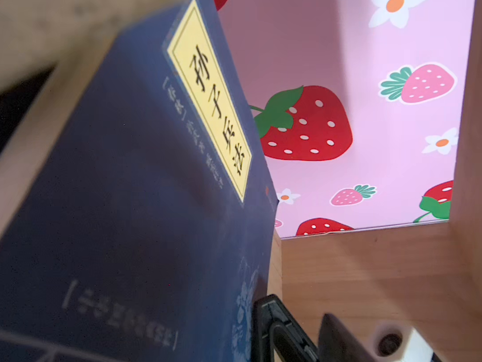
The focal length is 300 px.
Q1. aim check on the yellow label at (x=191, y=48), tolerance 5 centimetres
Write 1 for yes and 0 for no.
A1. 0

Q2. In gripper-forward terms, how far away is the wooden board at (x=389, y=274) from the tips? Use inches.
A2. 7.4

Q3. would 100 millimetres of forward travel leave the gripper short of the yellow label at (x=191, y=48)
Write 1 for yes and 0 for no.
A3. 0

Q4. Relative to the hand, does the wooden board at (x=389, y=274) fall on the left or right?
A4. right

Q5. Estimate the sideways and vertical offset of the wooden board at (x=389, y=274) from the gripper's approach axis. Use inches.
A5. right 7.9, then down 6.9

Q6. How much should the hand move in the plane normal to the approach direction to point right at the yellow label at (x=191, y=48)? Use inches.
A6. left 0.4, then up 2.8

